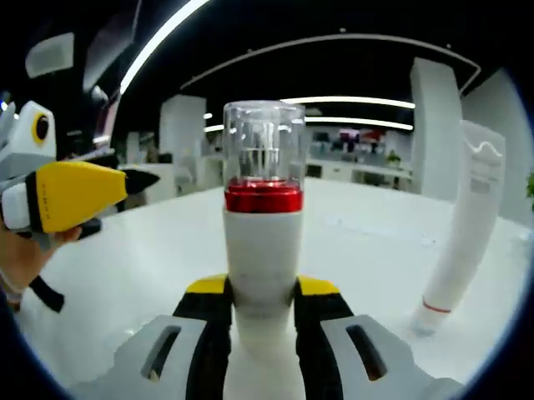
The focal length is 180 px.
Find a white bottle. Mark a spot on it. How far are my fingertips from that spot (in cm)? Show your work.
Where the fingertips would meet: pixel (278, 272), depth ≈ 12.8 cm
White bottle: pixel (265, 149), depth ≈ 7.6 cm
Forward = object depth - fingertip depth = 7.6 - 12.8 = -5.2 cm
Right of the fingertips ≈ -1.1 cm
Down from the fingertips ≈ -7.7 cm
Straight-line distance = √(forward² + right² + down²) = √((-5.2)² + (-1.1)² + (-7.7)²) = 9.4 cm
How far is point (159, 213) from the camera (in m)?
0.393
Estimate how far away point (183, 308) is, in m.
0.065
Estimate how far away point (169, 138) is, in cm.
379.9
